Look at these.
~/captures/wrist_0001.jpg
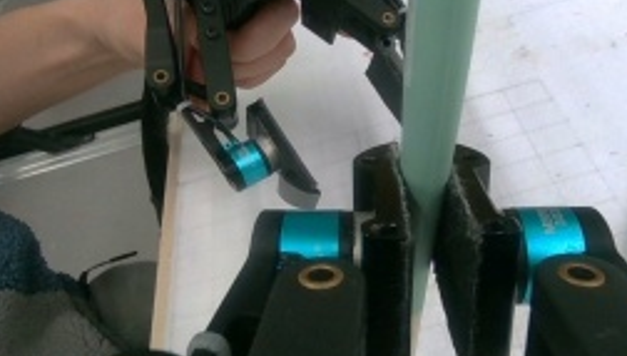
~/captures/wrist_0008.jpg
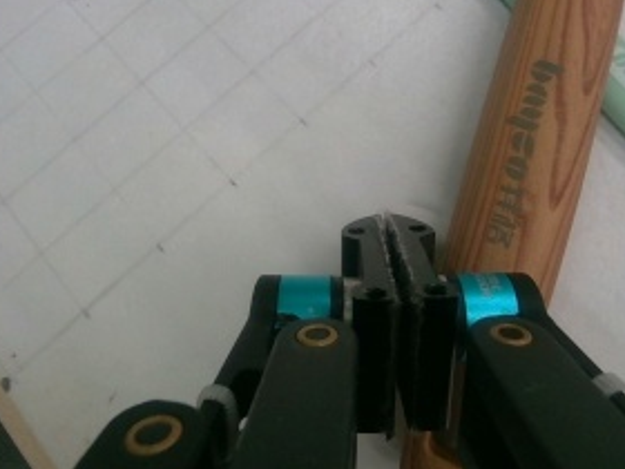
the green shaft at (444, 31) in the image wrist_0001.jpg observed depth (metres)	0.073
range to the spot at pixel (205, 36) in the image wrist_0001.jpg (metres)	0.201
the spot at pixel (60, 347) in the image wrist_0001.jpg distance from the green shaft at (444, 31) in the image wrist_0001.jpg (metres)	0.328
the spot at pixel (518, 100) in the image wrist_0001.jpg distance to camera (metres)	0.317
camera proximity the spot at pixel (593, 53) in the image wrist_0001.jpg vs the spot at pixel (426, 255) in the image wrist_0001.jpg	spot at pixel (426, 255) in the image wrist_0001.jpg
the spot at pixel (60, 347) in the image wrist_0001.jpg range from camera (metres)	0.331
